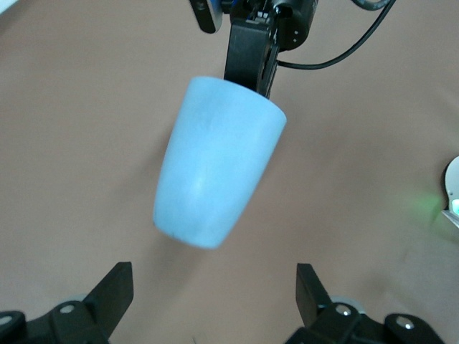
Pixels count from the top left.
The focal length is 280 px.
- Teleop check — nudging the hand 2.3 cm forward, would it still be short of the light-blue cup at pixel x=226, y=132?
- yep
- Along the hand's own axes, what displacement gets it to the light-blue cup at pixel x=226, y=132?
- right 0.7 cm; up 9.0 cm; forward 5.2 cm
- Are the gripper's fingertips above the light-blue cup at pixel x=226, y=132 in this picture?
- nope
